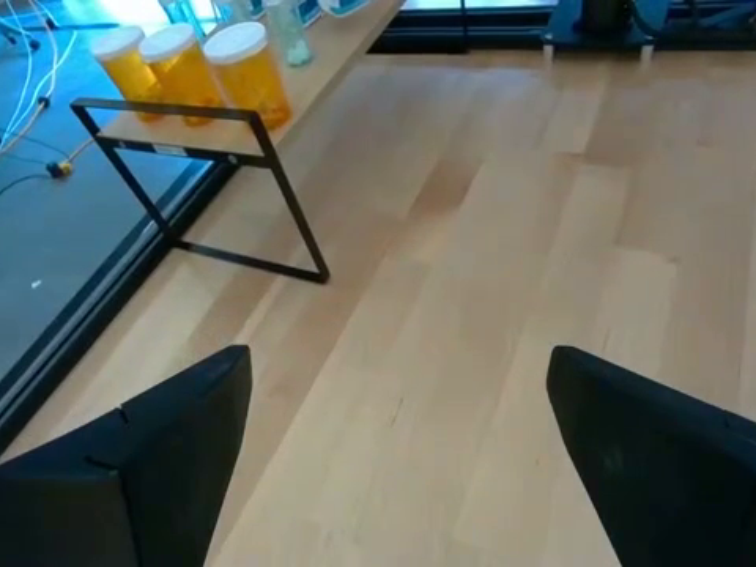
How much do the fingers need to go left or right to get in line with the round white cap at (166,44)? Answer: left 14.9 centimeters
With 16 centimeters more along my pointing direction, would I still be short of the round white cap at (166,44)? Return a boolean. Answer: true
